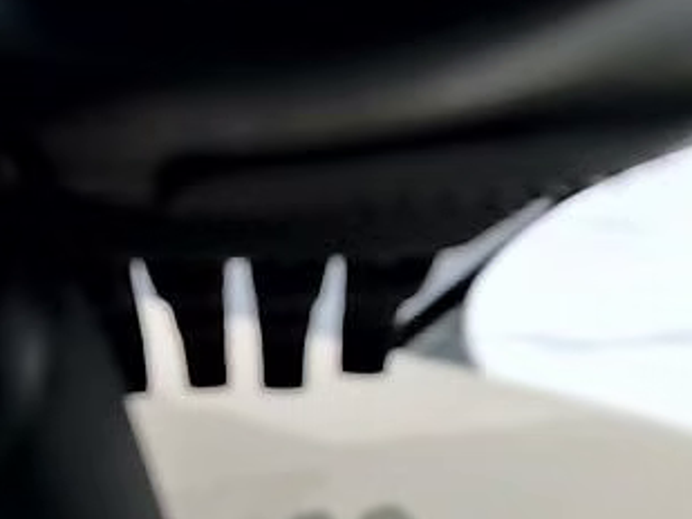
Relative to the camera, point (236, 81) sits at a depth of 2 in.
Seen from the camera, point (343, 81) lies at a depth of 2 in.
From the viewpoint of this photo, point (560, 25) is 2 in away.
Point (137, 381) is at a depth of 4 in.
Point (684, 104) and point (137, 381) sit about 3 in from each other.
